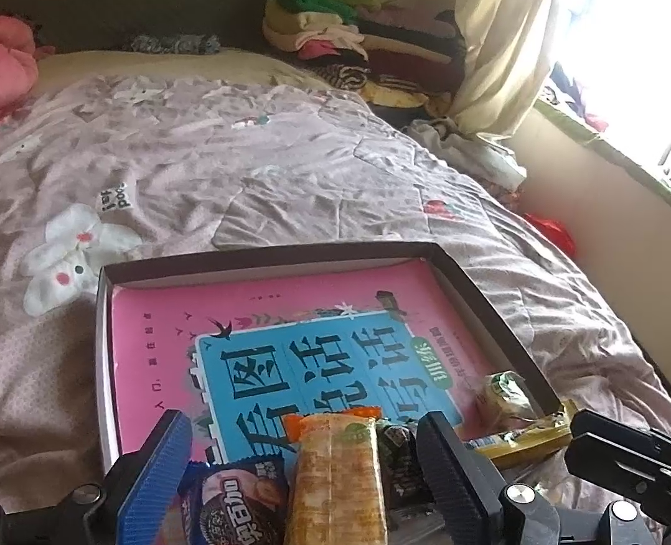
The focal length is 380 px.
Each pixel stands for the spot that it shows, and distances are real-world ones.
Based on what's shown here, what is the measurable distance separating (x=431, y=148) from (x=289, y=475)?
152.9 centimetres

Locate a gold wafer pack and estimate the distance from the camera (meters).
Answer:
(521, 440), 0.209 meters

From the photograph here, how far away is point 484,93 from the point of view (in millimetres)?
1555

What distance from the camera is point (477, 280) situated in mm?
398

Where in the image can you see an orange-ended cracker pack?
(335, 499)

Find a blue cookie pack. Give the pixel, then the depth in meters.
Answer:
(232, 518), 0.146 meters

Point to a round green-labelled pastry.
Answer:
[503, 394]

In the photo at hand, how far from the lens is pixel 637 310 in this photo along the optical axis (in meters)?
1.275

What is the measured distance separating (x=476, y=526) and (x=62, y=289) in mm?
294

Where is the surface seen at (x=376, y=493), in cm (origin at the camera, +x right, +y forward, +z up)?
(1.9, 14.3, -9.3)

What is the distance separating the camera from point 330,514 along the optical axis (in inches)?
5.24

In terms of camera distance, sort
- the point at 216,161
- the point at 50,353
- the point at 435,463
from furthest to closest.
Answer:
the point at 216,161 → the point at 50,353 → the point at 435,463

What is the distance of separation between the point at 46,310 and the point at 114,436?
0.111 meters

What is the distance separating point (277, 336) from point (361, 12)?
179.9 cm

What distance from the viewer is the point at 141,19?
1333 mm

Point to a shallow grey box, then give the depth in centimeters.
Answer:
[478, 294], 33.2 centimeters

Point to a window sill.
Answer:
(658, 176)

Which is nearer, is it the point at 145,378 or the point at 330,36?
the point at 145,378

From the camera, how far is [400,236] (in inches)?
17.23

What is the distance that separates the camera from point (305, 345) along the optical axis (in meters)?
0.270

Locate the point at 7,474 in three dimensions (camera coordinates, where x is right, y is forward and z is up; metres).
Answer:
(-0.180, 0.131, -0.106)

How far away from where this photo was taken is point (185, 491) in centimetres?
15.9

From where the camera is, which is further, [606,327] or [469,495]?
[606,327]
